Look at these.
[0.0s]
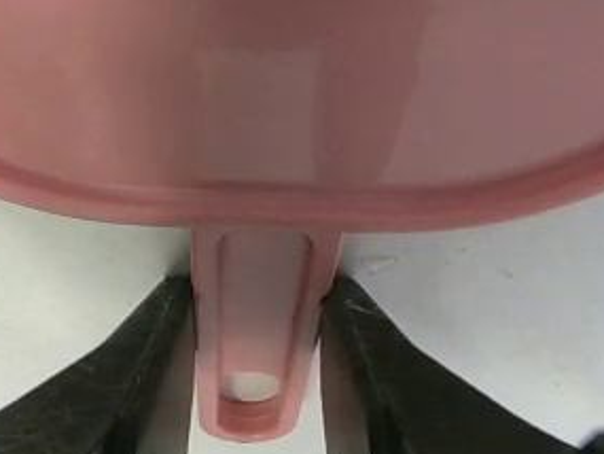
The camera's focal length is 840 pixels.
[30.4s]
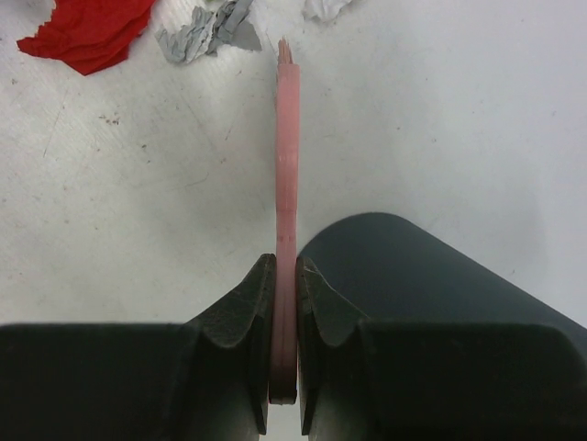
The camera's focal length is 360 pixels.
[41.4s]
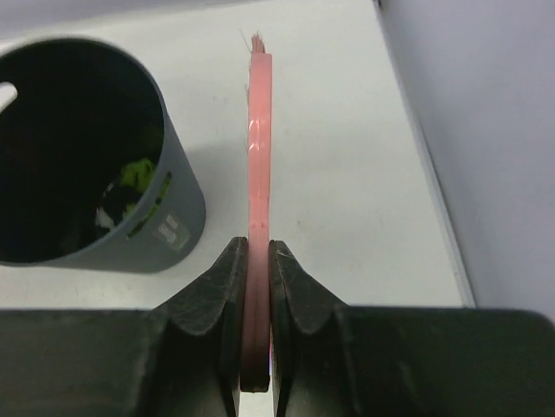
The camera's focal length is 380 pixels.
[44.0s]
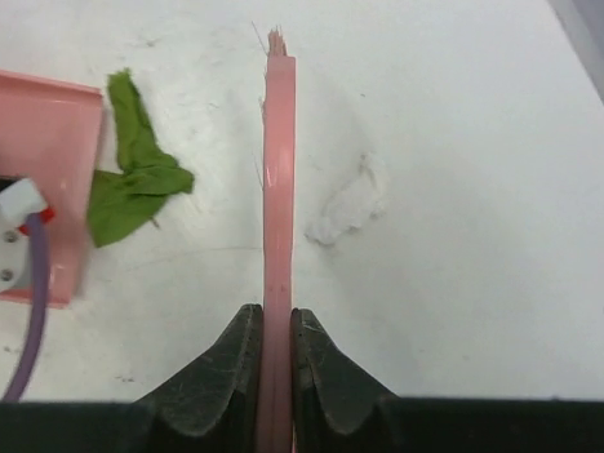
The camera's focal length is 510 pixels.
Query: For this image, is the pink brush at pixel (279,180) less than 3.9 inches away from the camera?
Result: no
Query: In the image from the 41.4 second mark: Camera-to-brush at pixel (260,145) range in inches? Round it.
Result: 6
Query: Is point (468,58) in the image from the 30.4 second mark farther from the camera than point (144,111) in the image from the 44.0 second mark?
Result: no
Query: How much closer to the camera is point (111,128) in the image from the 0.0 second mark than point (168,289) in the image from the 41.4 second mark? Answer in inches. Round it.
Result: 15
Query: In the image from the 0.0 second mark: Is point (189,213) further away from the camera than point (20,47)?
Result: yes
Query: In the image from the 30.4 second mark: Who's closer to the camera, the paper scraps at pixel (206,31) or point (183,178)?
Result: paper scraps at pixel (206,31)
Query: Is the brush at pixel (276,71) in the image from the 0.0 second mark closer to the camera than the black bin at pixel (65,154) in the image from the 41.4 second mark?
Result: yes
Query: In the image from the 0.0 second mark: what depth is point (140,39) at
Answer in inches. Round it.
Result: 4
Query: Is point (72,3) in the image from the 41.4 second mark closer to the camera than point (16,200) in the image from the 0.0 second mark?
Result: no
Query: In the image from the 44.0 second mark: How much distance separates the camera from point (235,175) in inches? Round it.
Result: 14
